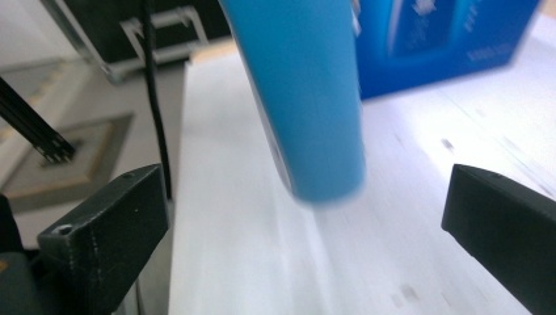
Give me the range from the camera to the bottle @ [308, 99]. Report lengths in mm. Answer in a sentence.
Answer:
In this image, the depth of the bottle @ [308, 99] is roughly 106 millimeters.
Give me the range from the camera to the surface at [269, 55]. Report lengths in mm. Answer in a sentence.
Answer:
In this image, the depth of the surface at [269, 55] is roughly 95 millimeters.
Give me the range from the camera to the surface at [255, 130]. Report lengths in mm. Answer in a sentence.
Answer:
In this image, the depth of the surface at [255, 130] is roughly 321 millimeters.
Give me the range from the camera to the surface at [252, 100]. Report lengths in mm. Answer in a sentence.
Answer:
In this image, the depth of the surface at [252, 100] is roughly 363 millimeters.
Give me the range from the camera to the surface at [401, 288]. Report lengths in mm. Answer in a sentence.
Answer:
In this image, the depth of the surface at [401, 288] is roughly 185 millimeters.
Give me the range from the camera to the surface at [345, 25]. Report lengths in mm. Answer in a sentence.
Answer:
In this image, the depth of the surface at [345, 25] is roughly 95 millimeters.
